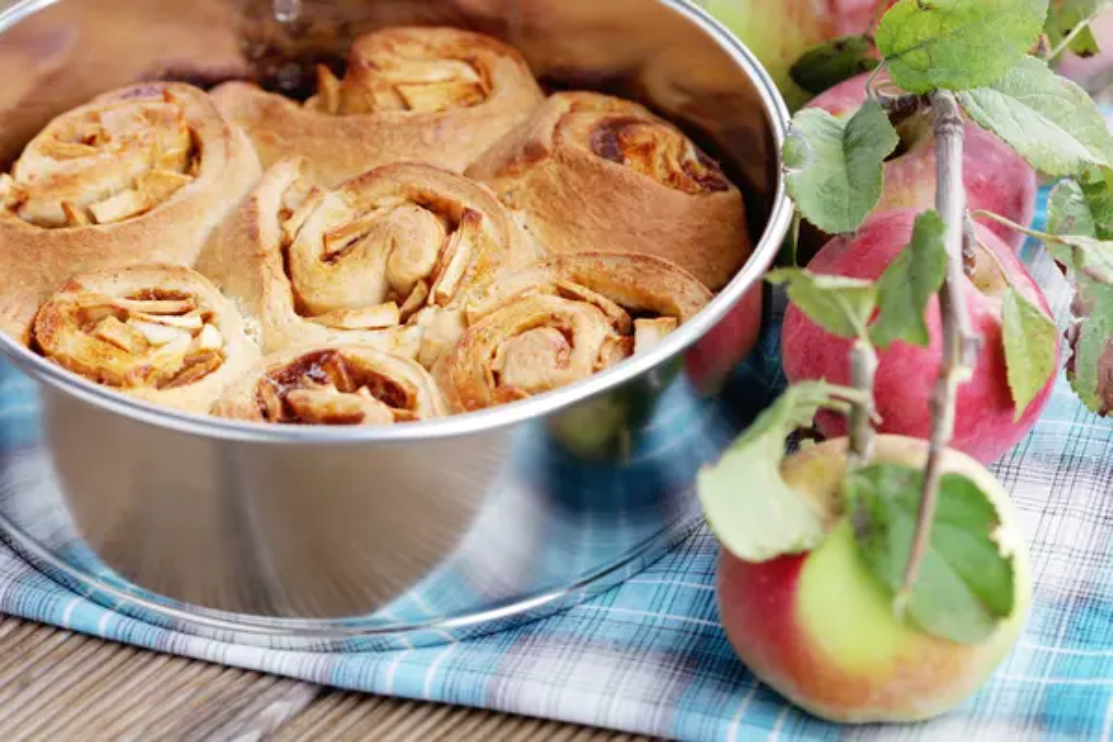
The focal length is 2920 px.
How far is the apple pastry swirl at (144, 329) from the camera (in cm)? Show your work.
Edge pixels: (51, 295), (255, 364)
True size: about 5.7 cm
Apparent size = sqrt((255 - 51)^2 + (364 - 295)^2) = 215 px
Depth = focal length * true size / apparent size = 2920 * 5.7 / 215 = 77.4 cm
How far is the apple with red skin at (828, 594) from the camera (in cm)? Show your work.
Edge pixels: (715, 580), (1031, 580)
True size: about 7.4 cm
Apparent size = 1031 - 715 = 316 px
Depth = focal length * true size / apparent size = 2920 * 7.4 / 316 = 68.4 cm
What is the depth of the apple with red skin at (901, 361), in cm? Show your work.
Edge pixels: (780, 349), (1060, 349)
True size: about 7.2 cm
Apparent size = 1060 - 780 = 280 px
Depth = focal length * true size / apparent size = 2920 * 7.2 / 280 = 75.1 cm
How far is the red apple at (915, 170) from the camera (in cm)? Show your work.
Edge pixels: (805, 105), (1033, 214)
True size: about 7.2 cm
Apparent size = sqrt((1033 - 805)^2 + (214 - 105)^2) = 253 px
Depth = focal length * true size / apparent size = 2920 * 7.2 / 253 = 83.1 cm
